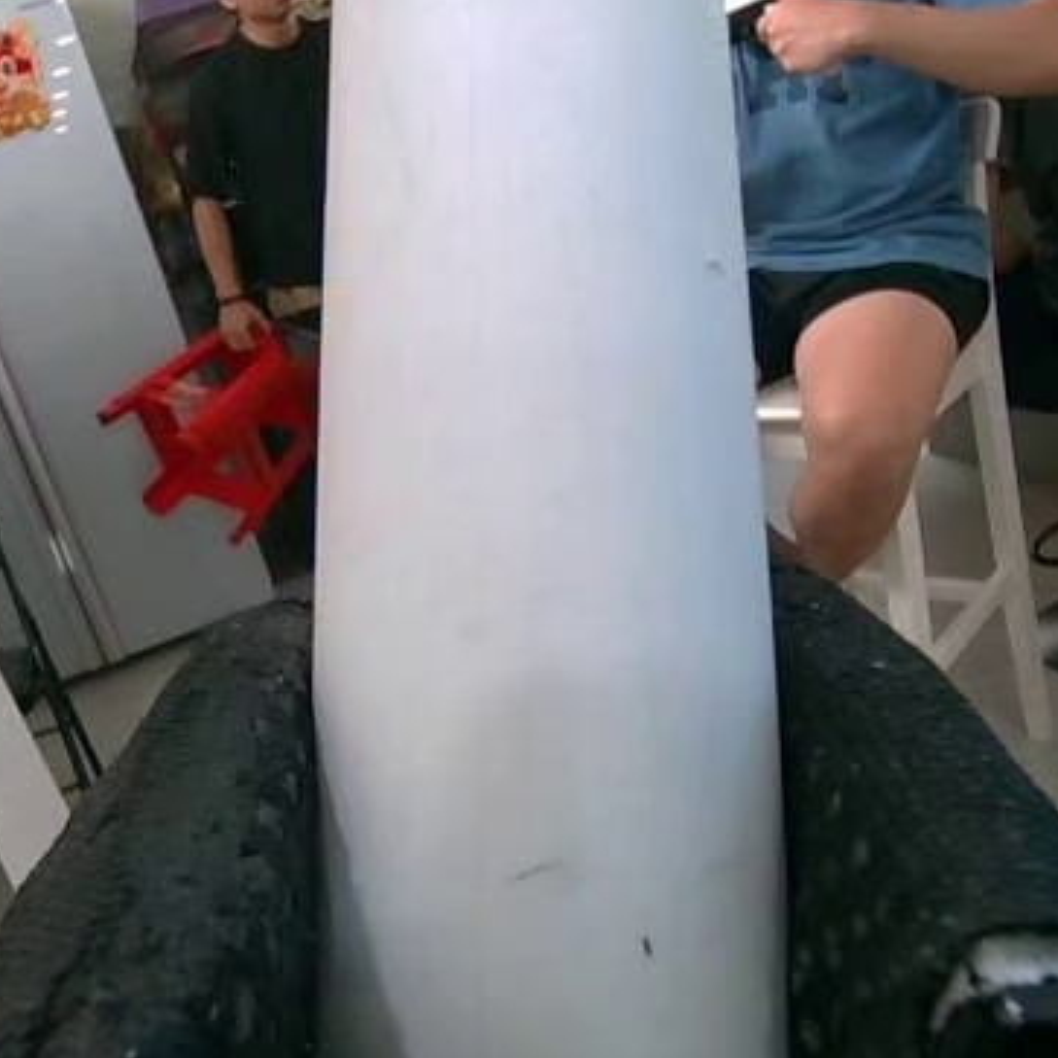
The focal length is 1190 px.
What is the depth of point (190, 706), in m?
0.077
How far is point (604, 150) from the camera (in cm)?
7.6
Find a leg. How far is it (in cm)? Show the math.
Position in the image: (878, 354)
Opposite edges: (806, 413), (919, 451)
Size in pixels = √((919 - 806)² + (451 - 413)²) = 119 px
Real size ≈ 10.2 cm
Distance = focal length × real size / size in pixels = 1190 × 10.2 / 119 = 102.0 cm
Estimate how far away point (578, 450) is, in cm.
7.3
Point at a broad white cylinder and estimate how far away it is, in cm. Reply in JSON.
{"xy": [555, 1047], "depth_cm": 6.8}
